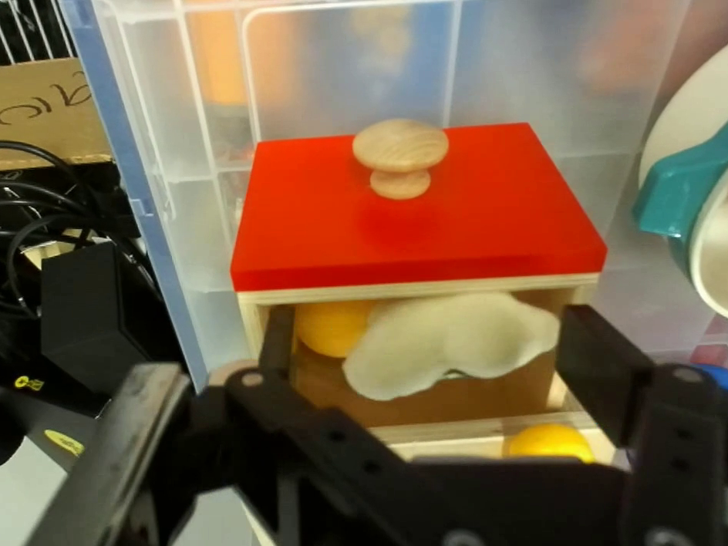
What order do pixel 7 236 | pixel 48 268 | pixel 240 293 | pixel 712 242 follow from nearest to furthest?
pixel 240 293 < pixel 712 242 < pixel 7 236 < pixel 48 268

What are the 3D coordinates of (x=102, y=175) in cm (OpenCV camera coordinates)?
(-19.7, -7.4, 41.6)

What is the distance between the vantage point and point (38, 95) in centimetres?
49.5

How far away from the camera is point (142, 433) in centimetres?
9.6

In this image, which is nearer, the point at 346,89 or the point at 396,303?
the point at 396,303

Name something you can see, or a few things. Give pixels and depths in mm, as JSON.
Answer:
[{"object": "round orange plushy", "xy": [333, 332], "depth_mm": 201}, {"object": "red-fronted drawer", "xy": [409, 228], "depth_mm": 188}]

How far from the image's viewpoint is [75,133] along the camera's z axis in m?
0.430

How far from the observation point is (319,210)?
201 mm

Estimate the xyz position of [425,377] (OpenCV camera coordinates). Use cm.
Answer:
(1.9, 3.4, 18.3)

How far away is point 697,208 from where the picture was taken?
21.9 centimetres

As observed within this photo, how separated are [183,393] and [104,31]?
0.171 m

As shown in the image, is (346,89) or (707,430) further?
(346,89)

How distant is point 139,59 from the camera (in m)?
0.224

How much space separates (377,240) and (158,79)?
4.82 inches

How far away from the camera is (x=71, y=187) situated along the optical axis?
40.6 cm

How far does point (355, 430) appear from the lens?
9.5 centimetres

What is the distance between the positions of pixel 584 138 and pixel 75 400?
1.402 ft

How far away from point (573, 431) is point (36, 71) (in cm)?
58.0
